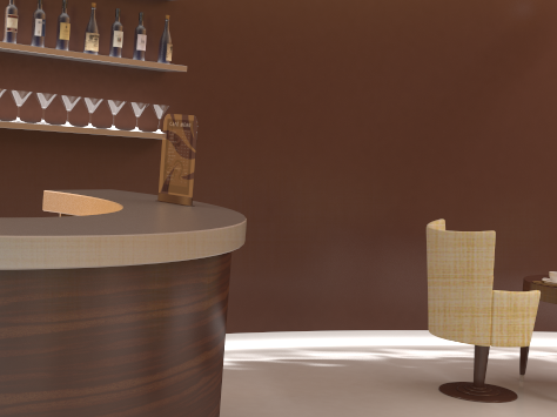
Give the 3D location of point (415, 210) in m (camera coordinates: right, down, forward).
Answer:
(1.00, 0.02, 7.58)

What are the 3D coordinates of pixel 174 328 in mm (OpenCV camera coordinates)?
(-361, 420, 3697)

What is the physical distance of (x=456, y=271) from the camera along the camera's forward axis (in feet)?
19.4

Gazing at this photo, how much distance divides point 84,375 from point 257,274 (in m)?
3.80

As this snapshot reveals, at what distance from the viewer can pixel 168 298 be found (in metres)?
3.65

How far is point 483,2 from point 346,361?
2837 millimetres

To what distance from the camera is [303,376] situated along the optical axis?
6389 mm

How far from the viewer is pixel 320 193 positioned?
729 cm

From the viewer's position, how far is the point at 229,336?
23.6ft

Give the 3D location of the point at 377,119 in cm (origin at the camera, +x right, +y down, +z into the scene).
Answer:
(71, -64, 741)

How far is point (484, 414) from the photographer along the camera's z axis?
575 centimetres

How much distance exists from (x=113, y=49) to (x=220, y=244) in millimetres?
2734

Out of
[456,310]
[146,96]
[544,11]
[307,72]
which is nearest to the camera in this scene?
[456,310]

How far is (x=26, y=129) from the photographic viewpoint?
241 inches

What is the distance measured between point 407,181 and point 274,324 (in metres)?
1.42

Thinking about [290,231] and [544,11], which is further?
[544,11]

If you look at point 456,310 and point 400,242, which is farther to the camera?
point 400,242

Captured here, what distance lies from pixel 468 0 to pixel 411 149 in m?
1.18

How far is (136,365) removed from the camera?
354 centimetres

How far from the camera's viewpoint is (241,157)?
699 cm

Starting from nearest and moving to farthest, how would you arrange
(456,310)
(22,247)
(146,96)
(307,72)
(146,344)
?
(22,247), (146,344), (456,310), (146,96), (307,72)

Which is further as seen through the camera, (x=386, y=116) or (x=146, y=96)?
(x=386, y=116)

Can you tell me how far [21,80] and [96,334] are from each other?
3.03m
